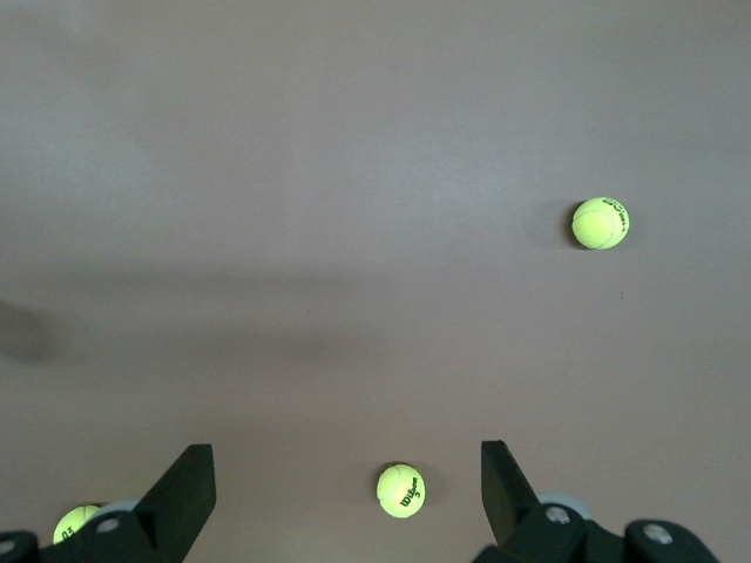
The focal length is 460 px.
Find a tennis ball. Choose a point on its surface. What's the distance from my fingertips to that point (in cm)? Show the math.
Where the fingertips would meet: pixel (348, 448), depth: about 16.4 cm
Tennis ball: pixel (601, 223), depth: about 55.8 cm
Forward = object depth - fingertip depth = 55.8 - 16.4 = 39.4 cm
Right of the fingertips: about 28.6 cm
Down from the fingertips: about -13.4 cm
Distance = sqrt(forward^2 + right^2 + down^2) = sqrt(39.4^2 + 28.6^2 + (-13.4)^2) = 50.5 cm
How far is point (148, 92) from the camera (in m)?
0.587
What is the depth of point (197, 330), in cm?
63.5
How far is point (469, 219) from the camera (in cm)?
61.0
